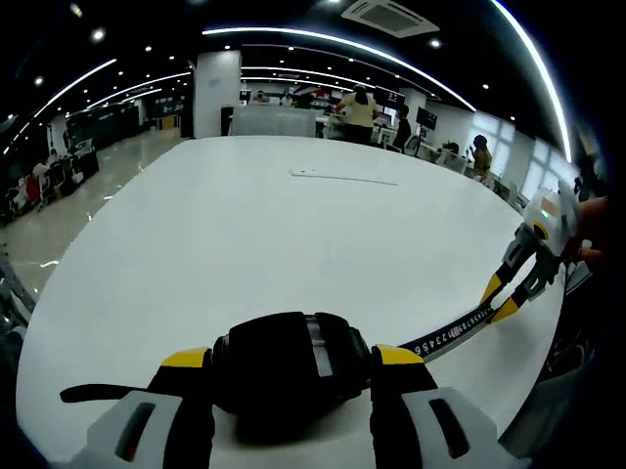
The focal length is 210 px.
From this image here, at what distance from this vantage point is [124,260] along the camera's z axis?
0.656 feet

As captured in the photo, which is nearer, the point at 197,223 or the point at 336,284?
the point at 336,284

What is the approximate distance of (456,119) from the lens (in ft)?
13.611

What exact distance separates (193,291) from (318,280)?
130mm

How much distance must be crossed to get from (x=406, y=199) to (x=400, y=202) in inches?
1.36

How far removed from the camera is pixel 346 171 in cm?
51.8

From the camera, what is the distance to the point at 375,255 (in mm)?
257

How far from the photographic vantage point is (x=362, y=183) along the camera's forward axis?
46.3cm

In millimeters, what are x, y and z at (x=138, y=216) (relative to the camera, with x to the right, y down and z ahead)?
(-286, -56, 278)

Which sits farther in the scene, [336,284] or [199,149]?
[199,149]

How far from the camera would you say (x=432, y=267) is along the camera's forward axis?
250 mm

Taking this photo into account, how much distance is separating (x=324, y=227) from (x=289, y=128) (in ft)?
3.194

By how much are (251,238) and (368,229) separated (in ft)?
0.562

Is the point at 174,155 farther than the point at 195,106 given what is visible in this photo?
No

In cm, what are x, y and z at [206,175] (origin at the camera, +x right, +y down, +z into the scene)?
(-21.9, -16.9, 42.4)

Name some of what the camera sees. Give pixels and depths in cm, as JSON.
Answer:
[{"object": "black tape measure case", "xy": [289, 360], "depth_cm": 7.5}]

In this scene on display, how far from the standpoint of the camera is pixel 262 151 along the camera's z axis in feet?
1.994

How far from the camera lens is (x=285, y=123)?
3.312 ft
